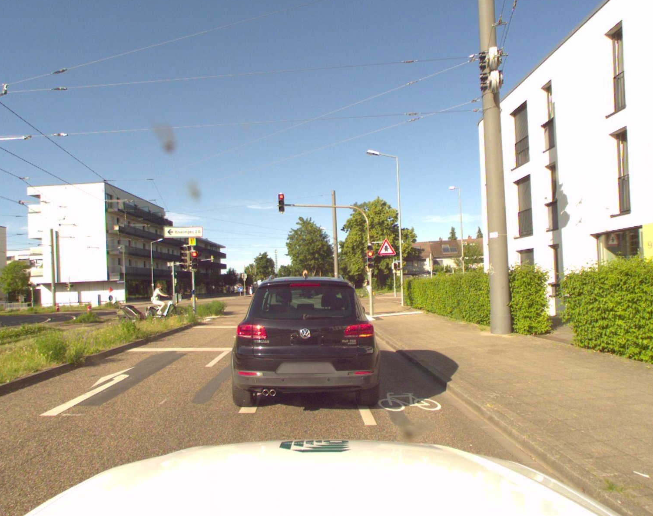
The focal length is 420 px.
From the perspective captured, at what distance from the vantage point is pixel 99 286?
187 feet

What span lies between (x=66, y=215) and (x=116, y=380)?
59263mm

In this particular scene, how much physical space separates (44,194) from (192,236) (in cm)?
4928

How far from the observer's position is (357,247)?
2053 inches

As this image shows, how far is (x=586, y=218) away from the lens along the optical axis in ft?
44.5

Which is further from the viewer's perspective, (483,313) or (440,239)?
(440,239)

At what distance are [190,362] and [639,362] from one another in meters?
7.80

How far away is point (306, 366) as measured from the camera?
16.2ft

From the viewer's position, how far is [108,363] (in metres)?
8.13

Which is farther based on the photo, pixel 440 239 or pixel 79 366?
pixel 440 239

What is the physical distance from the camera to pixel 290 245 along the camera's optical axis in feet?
233

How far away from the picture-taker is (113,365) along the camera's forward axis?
786 cm

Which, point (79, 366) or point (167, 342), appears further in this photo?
point (167, 342)

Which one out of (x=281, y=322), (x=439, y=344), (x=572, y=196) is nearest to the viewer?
(x=281, y=322)

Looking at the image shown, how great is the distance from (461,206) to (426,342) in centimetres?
2412

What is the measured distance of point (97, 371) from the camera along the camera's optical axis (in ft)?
24.5

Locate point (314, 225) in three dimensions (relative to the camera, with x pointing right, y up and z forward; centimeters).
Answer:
(-220, 513, 6915)

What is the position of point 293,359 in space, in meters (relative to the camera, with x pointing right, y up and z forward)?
(-0.40, -1.18, 4.85)

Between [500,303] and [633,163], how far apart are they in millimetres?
5220

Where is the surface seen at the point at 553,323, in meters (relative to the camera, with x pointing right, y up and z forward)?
(6.13, -1.77, 11.69)

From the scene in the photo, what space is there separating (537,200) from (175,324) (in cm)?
1408

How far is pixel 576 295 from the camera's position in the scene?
837cm

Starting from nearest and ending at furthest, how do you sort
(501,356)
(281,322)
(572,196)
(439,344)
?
(281,322)
(501,356)
(439,344)
(572,196)
